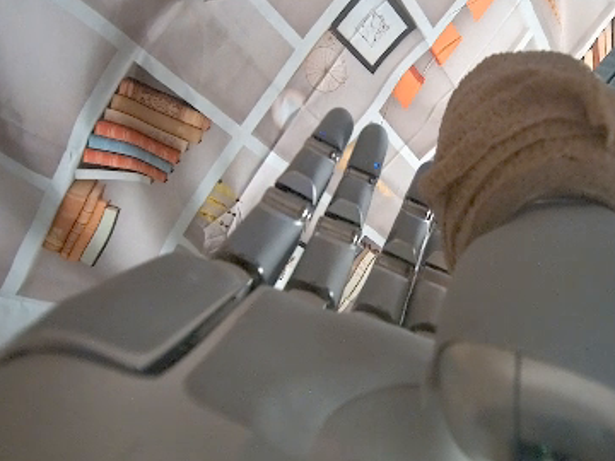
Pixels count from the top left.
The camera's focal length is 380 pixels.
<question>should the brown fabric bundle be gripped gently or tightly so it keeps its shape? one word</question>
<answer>gently</answer>
<question>Guess how far the spot at column 40, row 75 is from the lens. Tell me briefly.</question>
<answer>Maybe 528 mm.</answer>
<question>the spot at column 566, row 145 or the spot at column 46, row 164 nearer to camera
Answer in a sentence.</question>
<answer>The spot at column 566, row 145 is closest.</answer>
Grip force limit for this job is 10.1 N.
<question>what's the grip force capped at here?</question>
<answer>10.1 N</answer>
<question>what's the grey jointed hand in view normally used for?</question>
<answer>It's used for gripping and manipulating objects.</answer>
<question>Has the spot at column 530, row 226 got more than 50 mm of space between it and the camera? Write 1 for yes and 0 for no.</question>
<answer>1</answer>
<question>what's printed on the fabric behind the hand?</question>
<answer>bookshelf print with pale grid lines</answer>
<question>Who is nearer to the camera, the spot at column 262, row 98 or the spot at column 598, row 118? Answer in a sentence.</question>
<answer>The nearer one is the spot at column 598, row 118.</answer>
